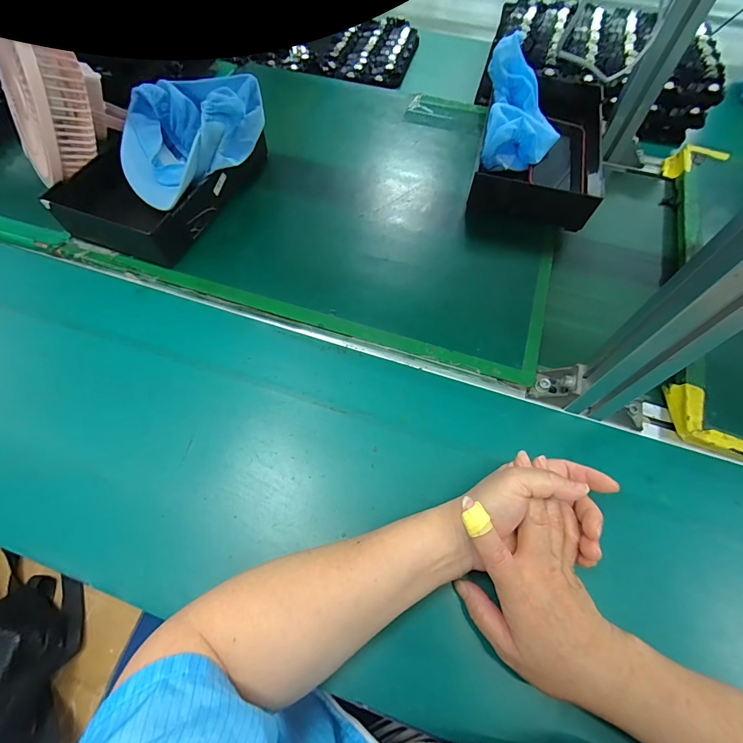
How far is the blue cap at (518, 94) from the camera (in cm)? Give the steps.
Endpoints: (518, 30), (507, 171)
True span ≈ 19.9 cm
Apparent span = √((518 − 507)² + (171 − 30)²) = 141 px
Focal length ≈ 380 px
Depth = focal length × true span / apparent span = 380 × 19.9 / 141 = 53.6 cm
